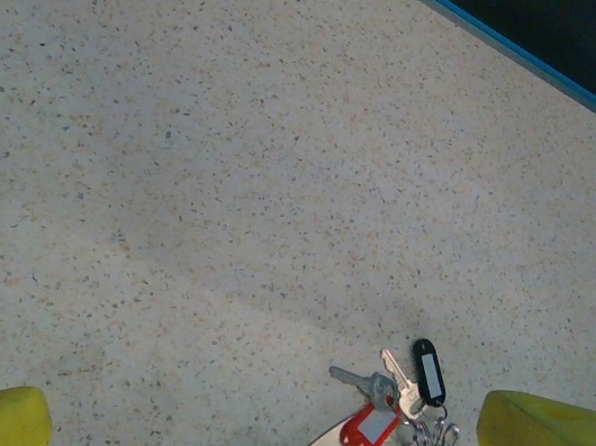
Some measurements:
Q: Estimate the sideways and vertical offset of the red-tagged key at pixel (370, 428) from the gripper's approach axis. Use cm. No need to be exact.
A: right by 7 centimeters, down by 16 centimeters
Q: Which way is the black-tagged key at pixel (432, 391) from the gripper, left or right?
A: right
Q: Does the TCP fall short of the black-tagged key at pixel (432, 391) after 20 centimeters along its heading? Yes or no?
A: no
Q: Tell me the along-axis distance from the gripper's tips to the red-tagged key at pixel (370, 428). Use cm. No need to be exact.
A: around 14 centimeters
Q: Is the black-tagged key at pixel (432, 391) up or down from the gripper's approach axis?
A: down
